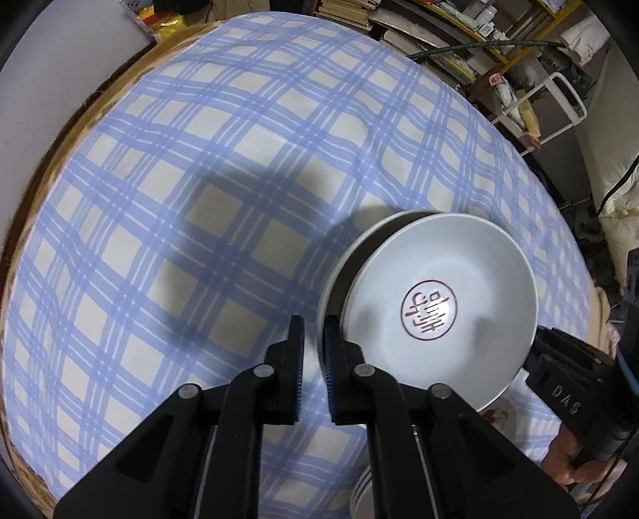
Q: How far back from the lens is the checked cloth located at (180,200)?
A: approx. 14.4 centimetres
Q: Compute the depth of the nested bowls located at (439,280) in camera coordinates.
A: approx. 14.0 centimetres
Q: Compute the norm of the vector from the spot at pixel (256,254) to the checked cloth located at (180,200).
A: approx. 6.6 centimetres
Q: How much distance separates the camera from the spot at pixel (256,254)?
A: approx. 15.0 centimetres
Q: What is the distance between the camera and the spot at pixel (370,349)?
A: approx. 13.7 centimetres
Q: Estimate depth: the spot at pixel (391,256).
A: approx. 12.7 centimetres
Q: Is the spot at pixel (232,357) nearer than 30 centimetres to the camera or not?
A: yes
